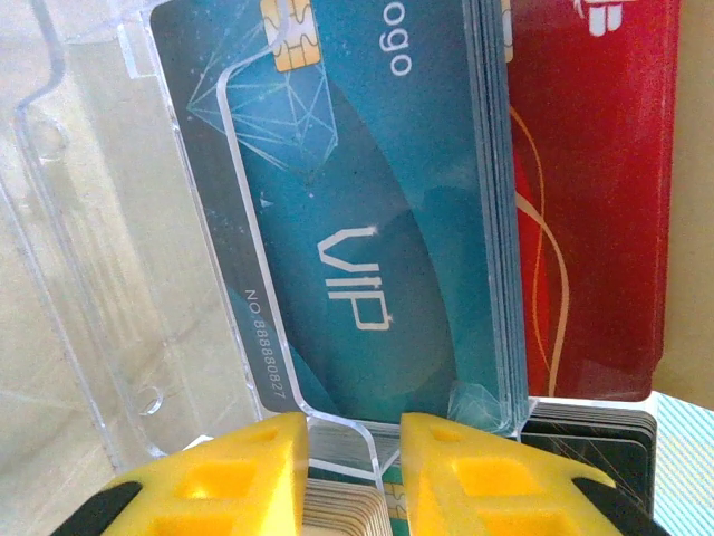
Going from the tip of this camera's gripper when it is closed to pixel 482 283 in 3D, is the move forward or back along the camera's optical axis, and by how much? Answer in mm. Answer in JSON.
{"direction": "back", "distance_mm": 17}

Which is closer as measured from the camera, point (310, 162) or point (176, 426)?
point (310, 162)

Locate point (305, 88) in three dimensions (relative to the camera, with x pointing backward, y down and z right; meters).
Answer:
(-0.071, -0.030, -0.007)

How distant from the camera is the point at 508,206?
7.4 cm

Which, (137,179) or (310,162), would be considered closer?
(310,162)

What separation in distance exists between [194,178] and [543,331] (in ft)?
0.256

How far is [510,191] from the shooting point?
74mm

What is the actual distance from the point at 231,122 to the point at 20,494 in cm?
8.5

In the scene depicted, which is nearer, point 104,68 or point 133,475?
point 133,475

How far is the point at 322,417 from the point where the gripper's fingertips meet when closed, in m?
0.009

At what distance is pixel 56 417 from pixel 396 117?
3.60 inches

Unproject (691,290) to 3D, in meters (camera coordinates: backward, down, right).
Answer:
(-0.086, 0.004, 0.068)

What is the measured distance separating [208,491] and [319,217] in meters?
0.050

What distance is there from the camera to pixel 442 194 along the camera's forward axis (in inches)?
2.84

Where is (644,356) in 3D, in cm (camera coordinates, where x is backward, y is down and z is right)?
(-8.9, 1.8, 6.0)

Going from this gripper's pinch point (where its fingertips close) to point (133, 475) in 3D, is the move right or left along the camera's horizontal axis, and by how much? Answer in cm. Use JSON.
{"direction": "left", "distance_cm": 3.3}

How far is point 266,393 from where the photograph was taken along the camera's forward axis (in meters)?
0.101

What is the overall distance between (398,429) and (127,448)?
0.065 meters

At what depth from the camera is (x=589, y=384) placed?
94mm

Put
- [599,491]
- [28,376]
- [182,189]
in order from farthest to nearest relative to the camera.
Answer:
[182,189] → [28,376] → [599,491]

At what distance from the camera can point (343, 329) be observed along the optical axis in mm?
87

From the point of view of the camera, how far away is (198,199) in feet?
0.287

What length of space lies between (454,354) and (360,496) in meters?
0.038

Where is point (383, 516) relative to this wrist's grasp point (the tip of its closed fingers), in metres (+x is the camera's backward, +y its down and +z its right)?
(-0.003, 0.019, 0.006)

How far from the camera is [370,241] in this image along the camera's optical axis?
0.256ft

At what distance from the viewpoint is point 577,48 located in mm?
72

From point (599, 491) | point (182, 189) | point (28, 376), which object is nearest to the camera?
point (599, 491)
